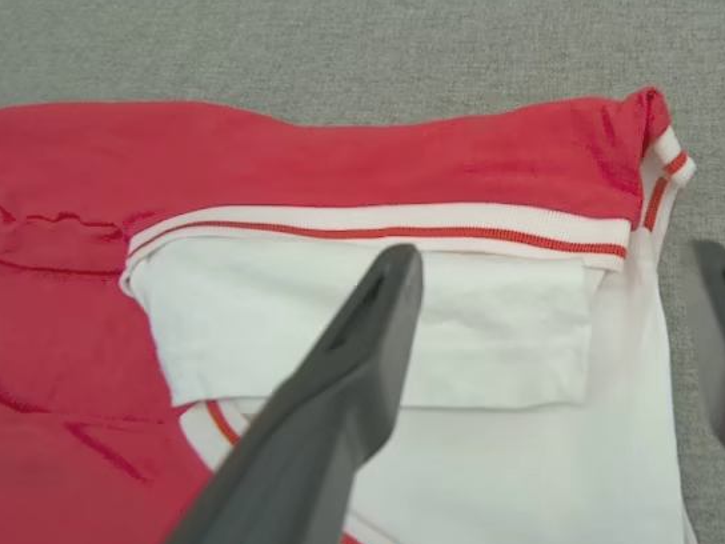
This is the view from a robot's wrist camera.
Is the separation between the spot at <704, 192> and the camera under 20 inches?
yes
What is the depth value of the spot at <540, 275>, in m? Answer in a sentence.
Relative to the camera, the spot at <540, 275> sits at a depth of 0.179 metres.
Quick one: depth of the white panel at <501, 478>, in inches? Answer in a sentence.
The depth of the white panel at <501, 478> is 6.9 inches.
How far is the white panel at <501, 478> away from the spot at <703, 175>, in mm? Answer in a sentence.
The Euclidean distance from the white panel at <501, 478> to the spot at <703, 175> measures 119 millimetres.
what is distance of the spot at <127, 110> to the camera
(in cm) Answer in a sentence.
The z-distance from the camera to the spot at <127, 110> is 27.8 centimetres.
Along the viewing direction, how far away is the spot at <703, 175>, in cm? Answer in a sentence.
In this image, the depth of the spot at <703, 175> is roughly 20.4 centimetres.
